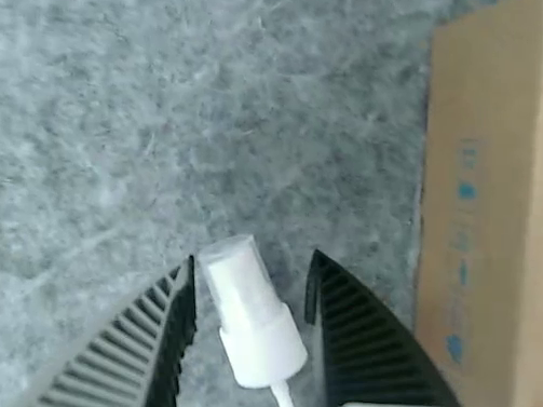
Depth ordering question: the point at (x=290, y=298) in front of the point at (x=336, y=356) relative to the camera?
no
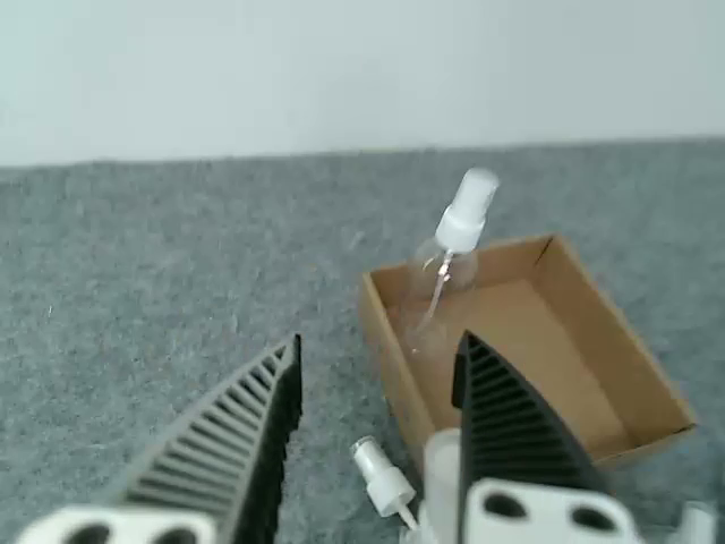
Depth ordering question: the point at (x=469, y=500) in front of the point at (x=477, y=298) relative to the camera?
yes
